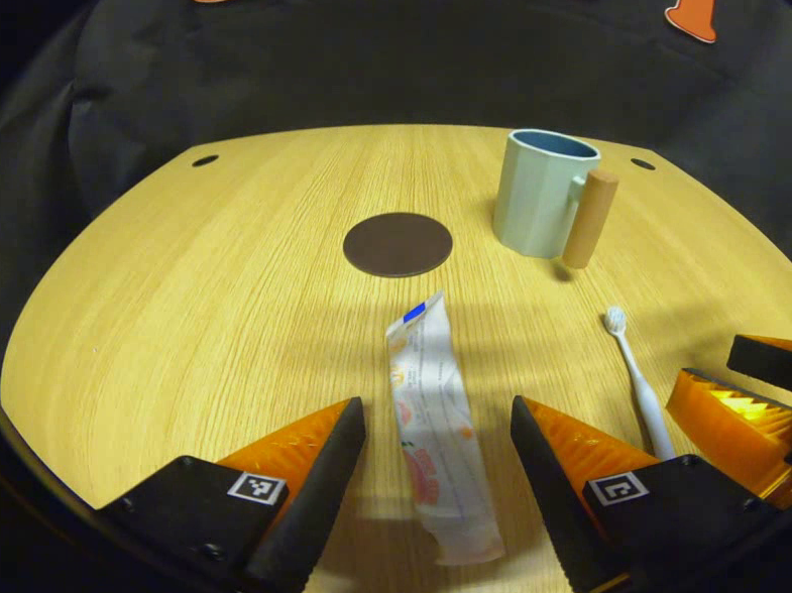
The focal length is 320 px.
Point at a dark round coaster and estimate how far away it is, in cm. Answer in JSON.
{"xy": [398, 244], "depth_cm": 27.8}
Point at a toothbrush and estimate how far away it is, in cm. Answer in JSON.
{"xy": [637, 379], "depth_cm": 17.5}
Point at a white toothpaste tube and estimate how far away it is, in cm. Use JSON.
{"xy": [437, 425], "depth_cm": 14.9}
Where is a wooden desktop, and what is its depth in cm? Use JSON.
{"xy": [195, 304], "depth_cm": 20.9}
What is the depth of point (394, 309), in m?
0.226
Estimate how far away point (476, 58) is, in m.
0.389
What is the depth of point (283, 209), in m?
0.311
